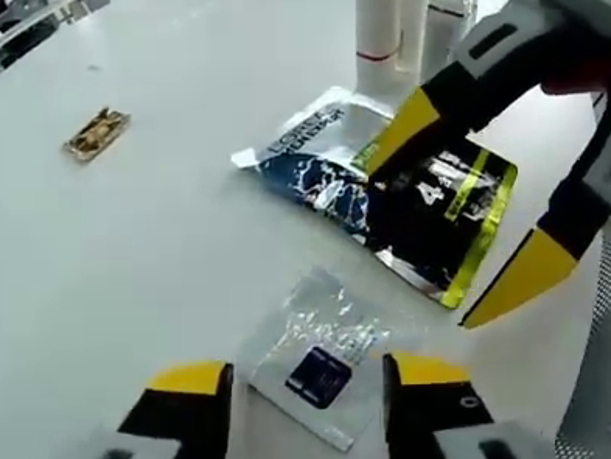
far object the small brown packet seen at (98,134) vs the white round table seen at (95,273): the small brown packet
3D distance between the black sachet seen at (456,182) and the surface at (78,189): 27.3 cm
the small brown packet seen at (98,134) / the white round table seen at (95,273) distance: 15.4 cm
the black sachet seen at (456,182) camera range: 18.5 cm
